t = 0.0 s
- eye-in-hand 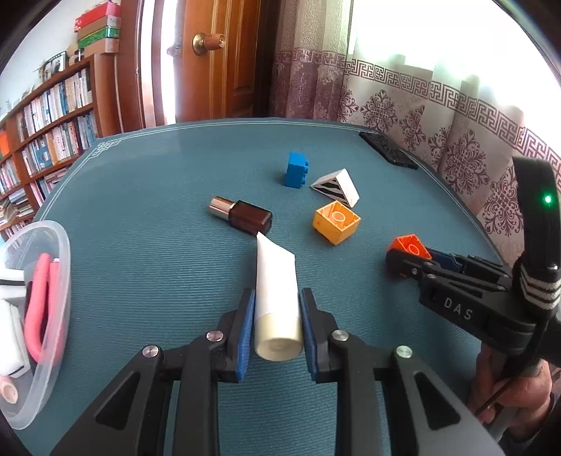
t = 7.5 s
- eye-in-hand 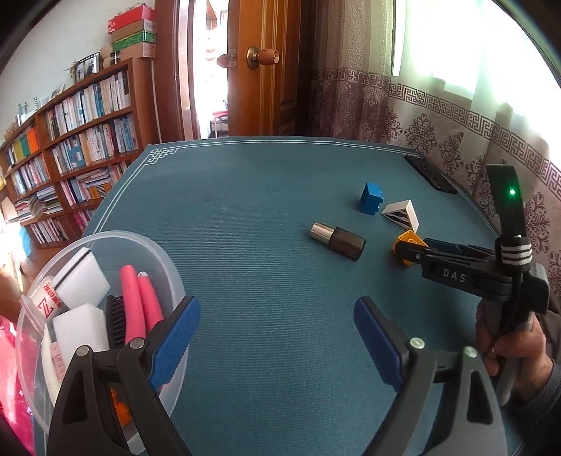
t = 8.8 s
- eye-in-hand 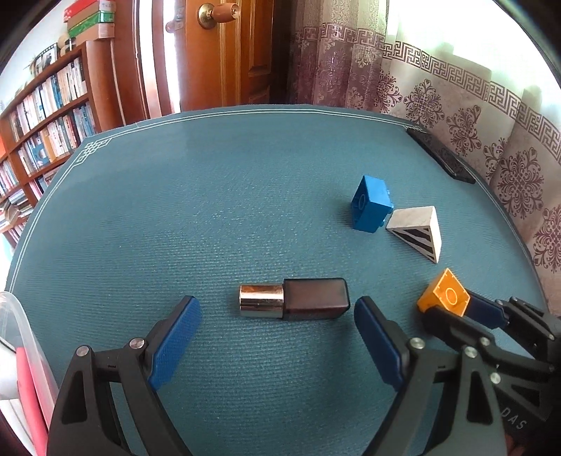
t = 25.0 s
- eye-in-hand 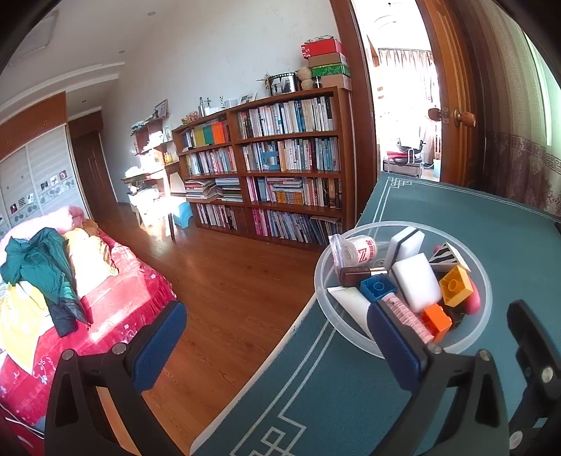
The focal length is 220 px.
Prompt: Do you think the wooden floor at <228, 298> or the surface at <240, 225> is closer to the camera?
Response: the wooden floor at <228, 298>

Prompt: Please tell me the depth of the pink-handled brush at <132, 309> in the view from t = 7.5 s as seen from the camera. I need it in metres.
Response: roughly 0.128 metres

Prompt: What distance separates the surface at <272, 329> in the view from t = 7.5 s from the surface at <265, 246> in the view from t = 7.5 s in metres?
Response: roughly 0.091 metres

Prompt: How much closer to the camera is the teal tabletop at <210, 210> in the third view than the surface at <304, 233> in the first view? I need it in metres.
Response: 0.035 metres

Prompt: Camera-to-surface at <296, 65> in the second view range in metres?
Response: roughly 0.687 metres

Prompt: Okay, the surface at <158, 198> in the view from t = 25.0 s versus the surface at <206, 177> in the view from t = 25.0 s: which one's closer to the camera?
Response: the surface at <206, 177> in the view from t = 25.0 s

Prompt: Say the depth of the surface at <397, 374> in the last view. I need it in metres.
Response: roughly 0.065 metres

